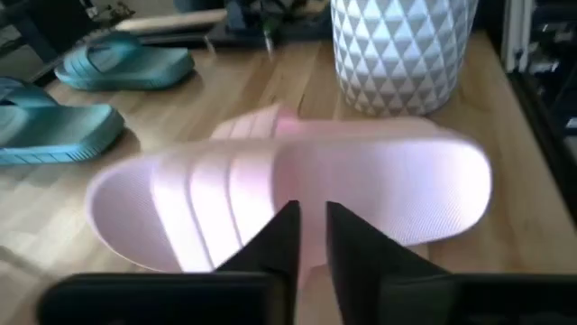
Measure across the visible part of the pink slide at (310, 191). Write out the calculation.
Actual span: about 24.3 cm
Opposite edges: (92, 182), (488, 200)
Apparent span = sqrt((488 - 92)^2 + (200 - 182)^2) = 396 px
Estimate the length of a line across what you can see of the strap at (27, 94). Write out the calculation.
Actual span: about 3.3 cm
Opposite edges: (24, 106), (31, 83)
Apparent span = sqrt((31 - 24)^2 + (106 - 83)^2) = 24 px
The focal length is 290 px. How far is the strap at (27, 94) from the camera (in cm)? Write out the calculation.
Depth = focal length * actual span / apparent span = 290 * 3.3 / 24 = 39.9 cm
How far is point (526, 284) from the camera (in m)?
0.036
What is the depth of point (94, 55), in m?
0.453
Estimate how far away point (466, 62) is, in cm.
35.6
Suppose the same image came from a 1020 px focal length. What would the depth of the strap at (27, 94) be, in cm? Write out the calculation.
Depth = focal length * actual span / apparent span = 1020 * 3.3 / 24 = 140.2 cm
